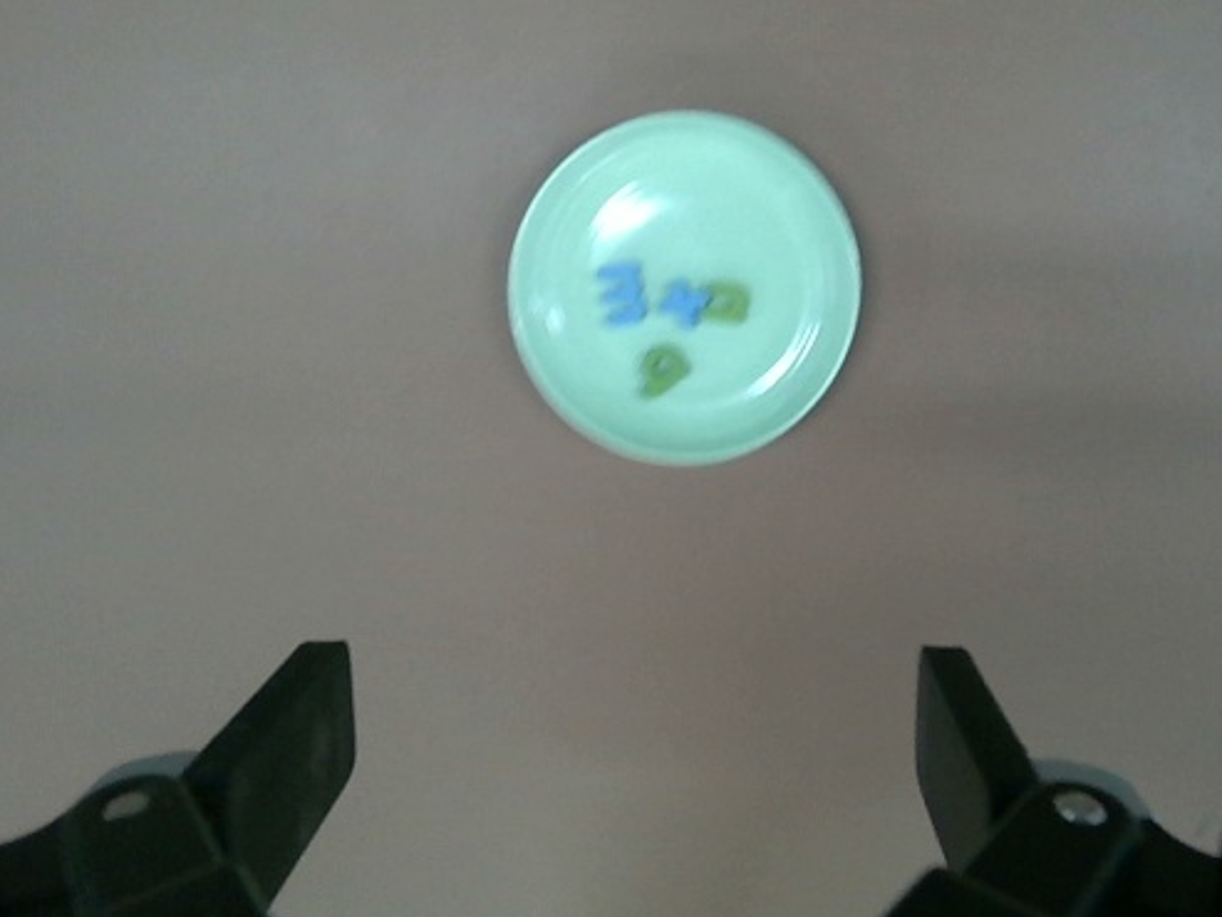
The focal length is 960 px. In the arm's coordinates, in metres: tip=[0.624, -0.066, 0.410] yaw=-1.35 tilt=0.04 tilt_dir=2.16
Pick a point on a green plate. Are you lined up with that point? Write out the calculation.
Green plate: at (682, 258)
Spot straight below the gripper: (707, 369)
Offset right in the image ≈ -0.013 m
Offset up in the image ≈ 0.065 m
Image right, in the arm's axes = (cos(yaw), sin(yaw)) = (cos(-1.35), sin(-1.35)) = (0.219, -0.976)
Image up, in the arm's axes = (-sin(yaw), cos(yaw)) = (0.976, 0.219)
Move = offset right · image right + offset up · image up = -0.013 · (0.219, -0.976) + 0.065 · (0.976, 0.219) = (0.061, 0.027) m
Goal = tip + move = (0.624, -0.066) + (0.061, 0.027) = (0.685, -0.039) m
Distance to move = √(0.061² + 0.027²) = 0.067 m
Lined up (within 0.02 m)? 0.067 ≥ 0.02, so no
